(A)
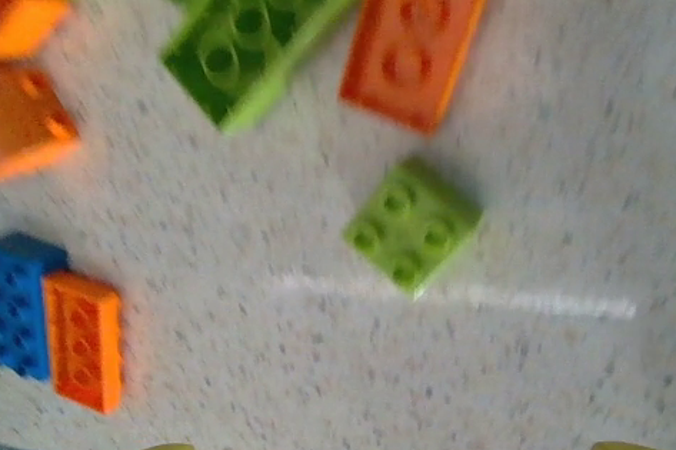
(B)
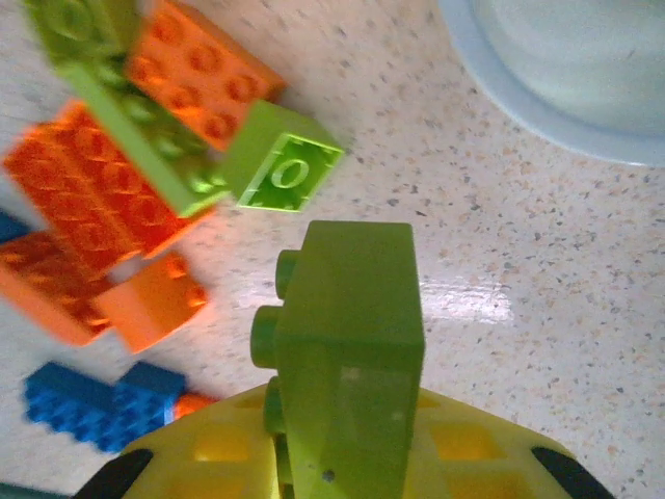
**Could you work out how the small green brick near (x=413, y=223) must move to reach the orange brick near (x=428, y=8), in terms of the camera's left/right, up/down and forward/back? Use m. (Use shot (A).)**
0.003 to the right, 0.059 up, 0.015 back

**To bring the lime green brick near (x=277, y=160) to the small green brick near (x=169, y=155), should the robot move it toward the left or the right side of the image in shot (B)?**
left

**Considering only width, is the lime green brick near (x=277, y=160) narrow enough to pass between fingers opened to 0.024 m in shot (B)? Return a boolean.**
False

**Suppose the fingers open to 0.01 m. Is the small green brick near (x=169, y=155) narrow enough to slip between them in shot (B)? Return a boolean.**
False

